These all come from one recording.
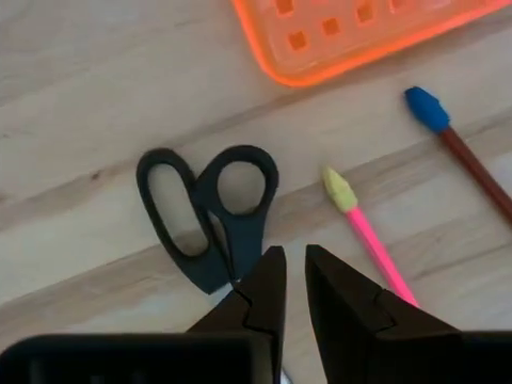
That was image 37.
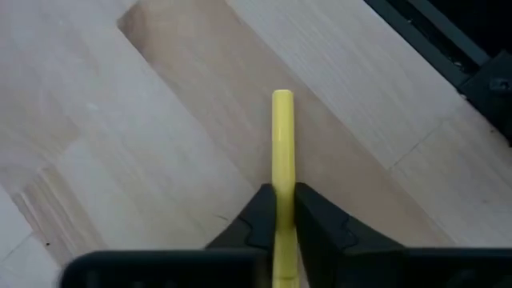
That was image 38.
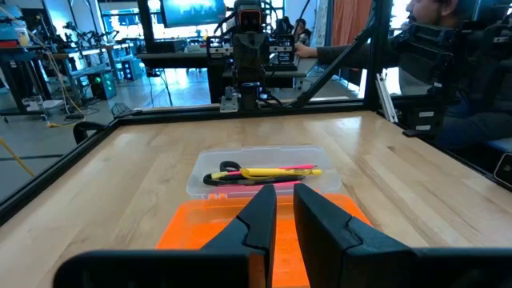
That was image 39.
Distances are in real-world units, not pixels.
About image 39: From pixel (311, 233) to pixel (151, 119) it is 0.720 m.
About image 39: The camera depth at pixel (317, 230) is 0.074 m.
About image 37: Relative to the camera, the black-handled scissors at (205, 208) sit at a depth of 0.178 m.
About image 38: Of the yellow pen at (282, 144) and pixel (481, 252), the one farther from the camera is the yellow pen at (282, 144).
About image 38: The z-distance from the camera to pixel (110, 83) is 0.106 m.
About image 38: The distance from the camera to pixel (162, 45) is 0.105 m.
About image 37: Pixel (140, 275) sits 0.192 m from the camera.
